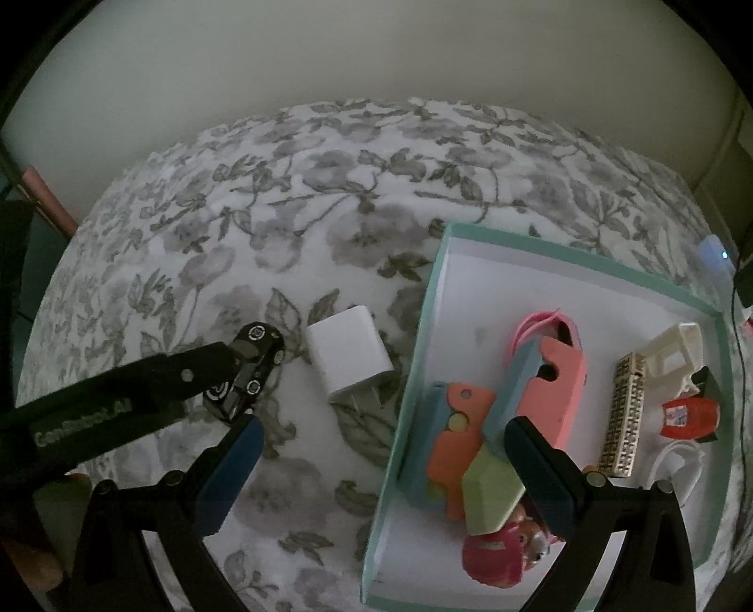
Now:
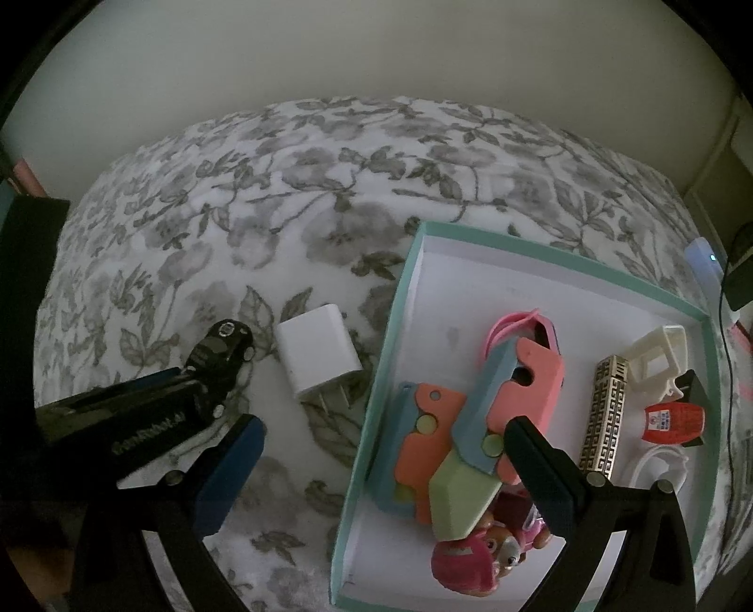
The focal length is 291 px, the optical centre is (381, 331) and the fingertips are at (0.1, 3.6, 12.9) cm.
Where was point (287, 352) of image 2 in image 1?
[318, 354]
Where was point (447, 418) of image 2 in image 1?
[478, 415]
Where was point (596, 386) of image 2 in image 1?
[617, 383]
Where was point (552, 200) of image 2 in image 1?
[569, 200]
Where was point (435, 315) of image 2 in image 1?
[462, 315]
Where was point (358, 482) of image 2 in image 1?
[391, 481]
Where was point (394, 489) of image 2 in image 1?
[426, 486]
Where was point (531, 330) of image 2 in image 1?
[554, 329]
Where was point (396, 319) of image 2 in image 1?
[426, 320]
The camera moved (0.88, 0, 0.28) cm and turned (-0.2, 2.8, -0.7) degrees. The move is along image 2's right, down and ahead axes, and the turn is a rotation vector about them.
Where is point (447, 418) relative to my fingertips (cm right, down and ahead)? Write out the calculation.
Same point in image 1: (478, 415)
Lens distortion: too large to triangulate
Estimated depth ≈ 13.5 cm
Right of the camera ≈ 3.2 cm
Down from the camera ≈ 4.2 cm
From the fingertips = (right, down, depth) - fingertips = (3.2, 4.2, 13.5) - (0.1, 3.6, 12.9) = (3.1, 0.6, 0.6) cm
Between the fingers? maybe
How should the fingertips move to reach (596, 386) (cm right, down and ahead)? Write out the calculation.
Same point in image 1: (617, 383)
Lens distortion: too large to triangulate
Estimated depth ≈ 14.9 cm
Right of the camera ≈ 14.1 cm
Down from the camera ≈ 3.6 cm
From the fingertips = (right, down, depth) - fingertips = (14.1, 3.6, 14.9) - (0.1, 3.6, 12.9) = (14.0, 0.0, 2.0) cm
Between the fingers? no
